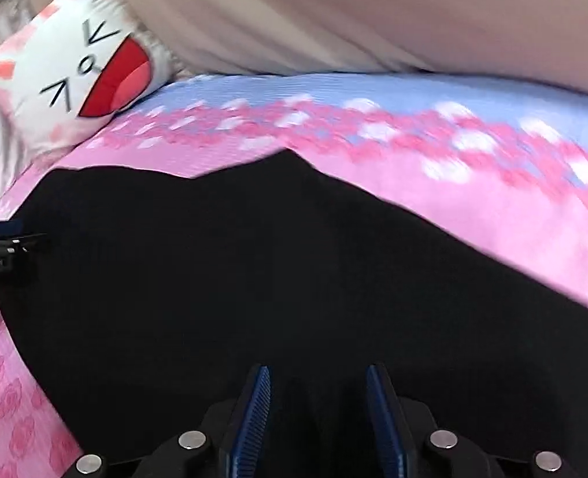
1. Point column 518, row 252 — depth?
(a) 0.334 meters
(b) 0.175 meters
b
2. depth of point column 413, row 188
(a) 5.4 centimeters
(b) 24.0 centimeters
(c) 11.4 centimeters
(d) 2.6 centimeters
b
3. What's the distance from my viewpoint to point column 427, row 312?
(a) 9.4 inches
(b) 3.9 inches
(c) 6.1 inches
c
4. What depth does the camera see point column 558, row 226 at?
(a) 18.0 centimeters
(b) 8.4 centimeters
a
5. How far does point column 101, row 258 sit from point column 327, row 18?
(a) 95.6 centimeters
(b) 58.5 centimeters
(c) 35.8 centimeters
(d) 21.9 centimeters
c
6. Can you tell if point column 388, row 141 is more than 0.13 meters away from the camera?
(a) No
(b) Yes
b
